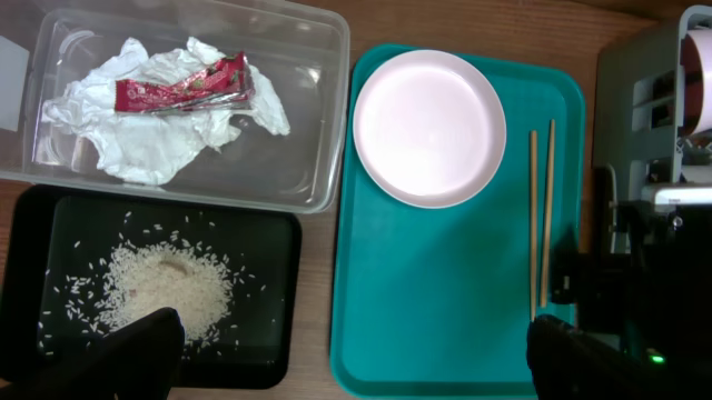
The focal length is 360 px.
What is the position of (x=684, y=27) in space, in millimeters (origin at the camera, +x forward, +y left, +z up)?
(386, -351, 188)

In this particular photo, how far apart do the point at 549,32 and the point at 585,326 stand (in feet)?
1.254

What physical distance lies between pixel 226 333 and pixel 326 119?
0.267 metres

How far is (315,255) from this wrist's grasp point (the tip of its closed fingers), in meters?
0.328

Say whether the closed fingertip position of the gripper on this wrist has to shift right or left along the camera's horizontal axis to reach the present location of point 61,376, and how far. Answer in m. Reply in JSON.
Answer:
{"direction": "left", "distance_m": 0.048}

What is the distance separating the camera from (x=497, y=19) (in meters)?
0.467

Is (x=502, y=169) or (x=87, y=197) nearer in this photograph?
(x=87, y=197)

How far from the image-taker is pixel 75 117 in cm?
35.4

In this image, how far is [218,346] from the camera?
0.397 m

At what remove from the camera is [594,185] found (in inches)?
18.86

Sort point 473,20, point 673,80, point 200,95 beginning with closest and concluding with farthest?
point 200,95 → point 673,80 → point 473,20

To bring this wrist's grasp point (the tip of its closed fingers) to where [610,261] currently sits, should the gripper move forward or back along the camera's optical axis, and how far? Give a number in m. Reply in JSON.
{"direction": "forward", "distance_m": 0.185}

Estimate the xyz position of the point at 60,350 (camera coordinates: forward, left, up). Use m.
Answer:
(0.371, 0.309, -0.155)

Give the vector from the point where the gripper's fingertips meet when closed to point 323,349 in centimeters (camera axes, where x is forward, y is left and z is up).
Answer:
(31.9, 3.9, -13.7)

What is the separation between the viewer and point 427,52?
0.428m

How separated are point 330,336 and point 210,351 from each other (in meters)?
0.133

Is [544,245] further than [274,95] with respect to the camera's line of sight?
Yes

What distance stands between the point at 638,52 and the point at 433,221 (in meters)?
0.319

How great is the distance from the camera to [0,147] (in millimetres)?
337

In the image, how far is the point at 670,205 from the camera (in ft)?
0.740

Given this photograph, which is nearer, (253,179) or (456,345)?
(253,179)

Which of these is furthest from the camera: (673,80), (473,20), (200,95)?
(473,20)

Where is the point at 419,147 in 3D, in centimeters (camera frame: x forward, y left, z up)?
(44.0, -7.5, 6.6)

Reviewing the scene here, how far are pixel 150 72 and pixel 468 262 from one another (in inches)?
16.19

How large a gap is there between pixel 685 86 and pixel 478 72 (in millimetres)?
218

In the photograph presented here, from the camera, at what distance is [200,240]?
39.7 cm

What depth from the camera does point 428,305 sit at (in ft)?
1.433
